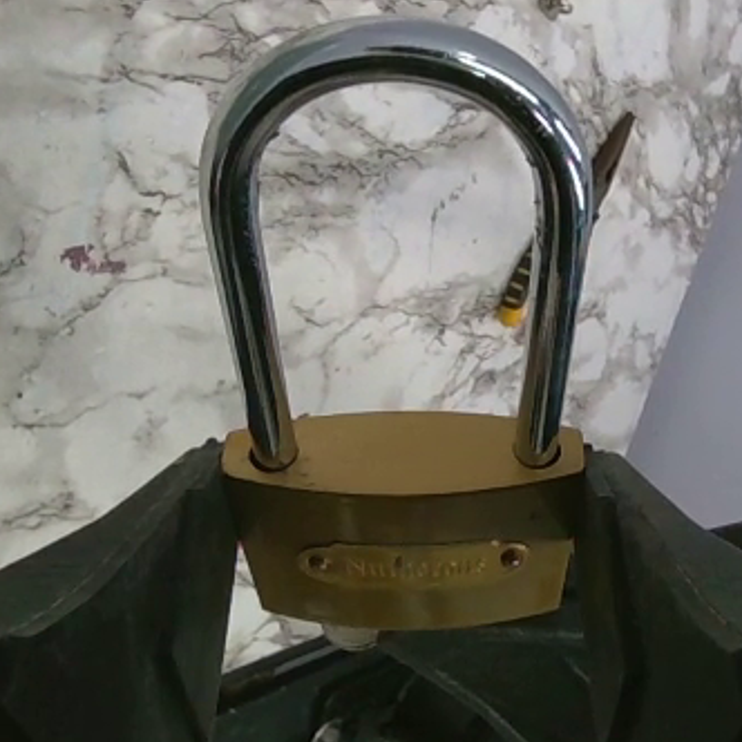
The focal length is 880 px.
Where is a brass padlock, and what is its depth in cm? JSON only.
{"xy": [387, 521], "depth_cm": 12.7}
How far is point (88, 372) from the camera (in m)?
0.314
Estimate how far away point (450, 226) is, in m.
0.457
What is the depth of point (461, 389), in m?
0.530
